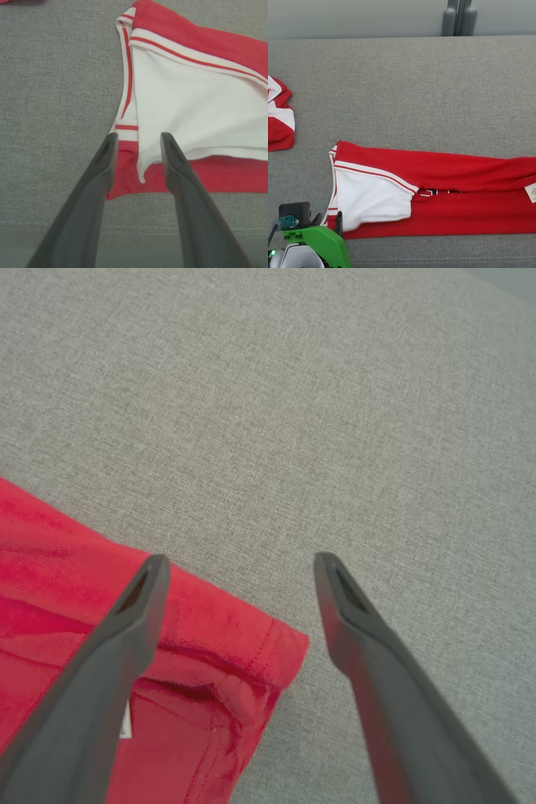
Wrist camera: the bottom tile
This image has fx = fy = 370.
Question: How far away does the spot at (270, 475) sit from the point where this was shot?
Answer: about 0.200 m

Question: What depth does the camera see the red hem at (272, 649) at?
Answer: about 0.154 m

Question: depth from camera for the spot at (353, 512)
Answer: about 0.207 m

